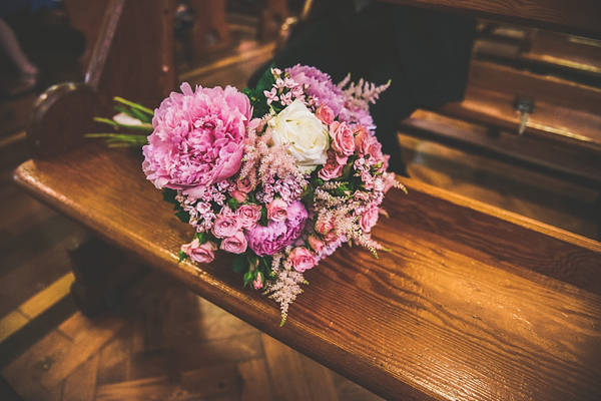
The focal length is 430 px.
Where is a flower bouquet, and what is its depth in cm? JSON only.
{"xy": [267, 170], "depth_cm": 48.9}
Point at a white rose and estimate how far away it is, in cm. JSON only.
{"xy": [302, 135], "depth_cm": 47.7}
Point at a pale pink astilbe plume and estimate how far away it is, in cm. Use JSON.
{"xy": [283, 283], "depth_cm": 54.8}
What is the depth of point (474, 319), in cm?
55.5
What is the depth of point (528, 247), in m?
0.642
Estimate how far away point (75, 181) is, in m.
0.743
